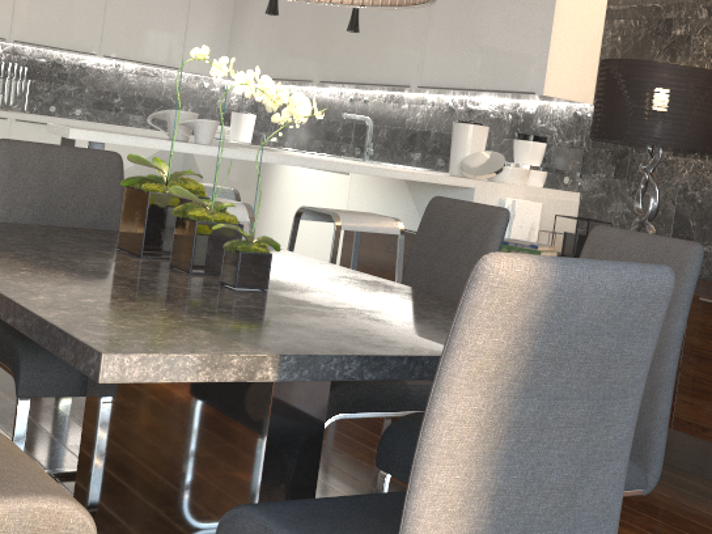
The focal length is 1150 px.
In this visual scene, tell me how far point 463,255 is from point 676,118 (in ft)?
6.56

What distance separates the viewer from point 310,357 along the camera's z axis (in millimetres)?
1727

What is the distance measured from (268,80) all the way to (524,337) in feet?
4.12

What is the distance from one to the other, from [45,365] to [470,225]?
1171 millimetres

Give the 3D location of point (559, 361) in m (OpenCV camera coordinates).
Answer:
(0.28, 0.13, 1.56)

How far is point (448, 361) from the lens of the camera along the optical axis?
1.48 metres

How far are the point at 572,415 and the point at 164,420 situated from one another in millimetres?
1141

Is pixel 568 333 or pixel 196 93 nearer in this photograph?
pixel 568 333

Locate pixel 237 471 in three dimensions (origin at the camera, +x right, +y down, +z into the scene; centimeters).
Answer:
(-22, 38, 221)

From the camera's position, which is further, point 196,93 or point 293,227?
point 196,93

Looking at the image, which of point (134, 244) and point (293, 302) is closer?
point (293, 302)

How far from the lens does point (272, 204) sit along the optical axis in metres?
7.29

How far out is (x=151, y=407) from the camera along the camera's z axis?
2557 millimetres

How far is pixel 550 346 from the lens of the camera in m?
1.54

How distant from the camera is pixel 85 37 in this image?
8198 mm

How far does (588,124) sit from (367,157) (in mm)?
1819

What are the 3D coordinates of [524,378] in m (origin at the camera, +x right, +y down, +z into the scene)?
(0.22, 0.15, 1.53)

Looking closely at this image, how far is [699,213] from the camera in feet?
17.3

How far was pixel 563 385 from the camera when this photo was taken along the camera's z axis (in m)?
1.57

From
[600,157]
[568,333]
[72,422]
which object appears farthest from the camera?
[600,157]

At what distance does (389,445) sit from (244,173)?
520 cm

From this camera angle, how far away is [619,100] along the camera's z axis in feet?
16.1

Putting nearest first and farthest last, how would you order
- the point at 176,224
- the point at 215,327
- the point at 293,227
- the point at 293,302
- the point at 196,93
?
1. the point at 215,327
2. the point at 293,302
3. the point at 176,224
4. the point at 293,227
5. the point at 196,93
